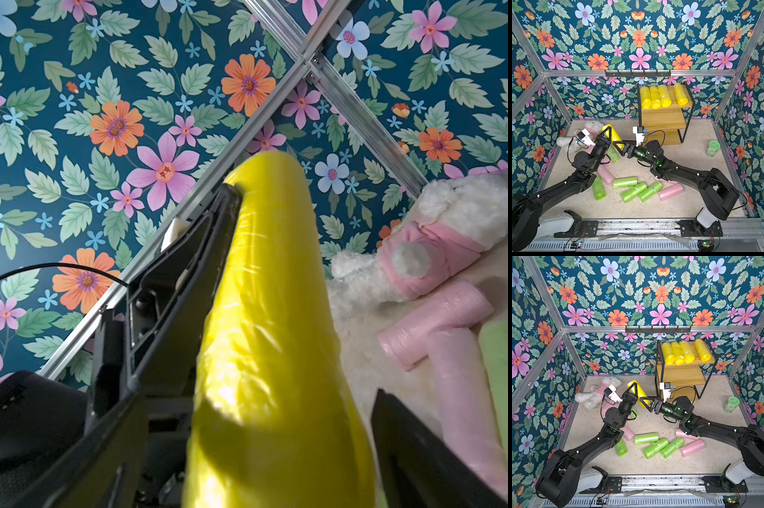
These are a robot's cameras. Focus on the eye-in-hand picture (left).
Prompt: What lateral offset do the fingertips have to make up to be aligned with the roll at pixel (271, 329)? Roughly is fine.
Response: Right by 5 millimeters

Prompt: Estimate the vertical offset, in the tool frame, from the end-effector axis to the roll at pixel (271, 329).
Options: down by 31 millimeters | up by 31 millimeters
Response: up by 31 millimeters

